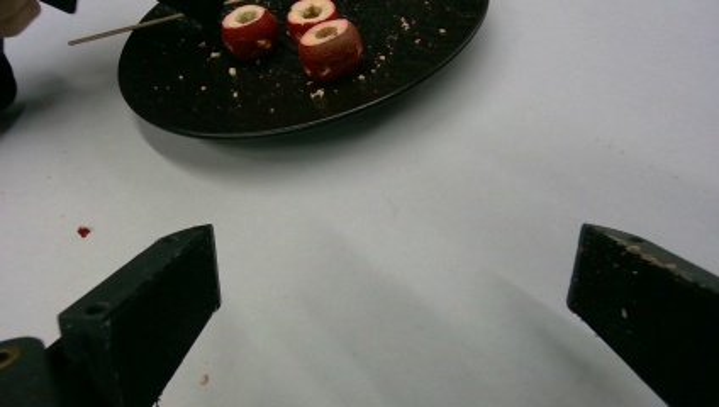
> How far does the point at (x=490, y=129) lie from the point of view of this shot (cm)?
16 cm
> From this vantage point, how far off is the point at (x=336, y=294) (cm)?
13 cm
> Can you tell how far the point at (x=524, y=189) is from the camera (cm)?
14 cm
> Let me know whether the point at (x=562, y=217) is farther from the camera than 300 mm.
no
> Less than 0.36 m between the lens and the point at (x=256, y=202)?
yes
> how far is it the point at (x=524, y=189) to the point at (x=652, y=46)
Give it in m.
0.11 m
